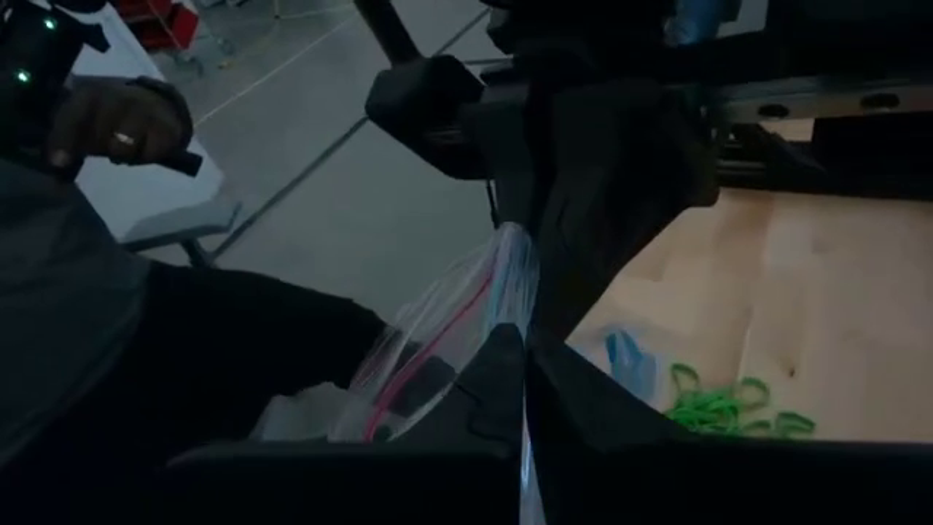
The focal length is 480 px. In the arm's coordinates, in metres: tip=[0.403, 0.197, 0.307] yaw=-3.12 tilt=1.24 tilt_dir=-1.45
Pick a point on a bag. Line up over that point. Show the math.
Bag: at (481, 298)
Where the gripper would land: below the image
Gap right in the image ≈ -0.008 m
Gap up in the image ≈ 0.014 m
Image right, in the arm's axes = (cos(yaw), sin(yaw)) = (cos(-3.12), sin(-3.12)) = (-1.000, -0.022)
Image up, in the arm's axes = (-sin(yaw), cos(yaw)) = (0.022, -1.000)
Move = gap right · image right + gap up · image up = -0.008 · (-1.000, -0.022) + 0.014 · (0.022, -1.000) = (0.008, -0.014) m
Goal = tip + move = (0.403, 0.197) + (0.008, -0.014) = (0.411, 0.183) m
Distance to move = √(0.008² + (-0.014)²) = 0.016 m
Already lined up (within 0.02 m)? 0.016 < 0.02, so yes
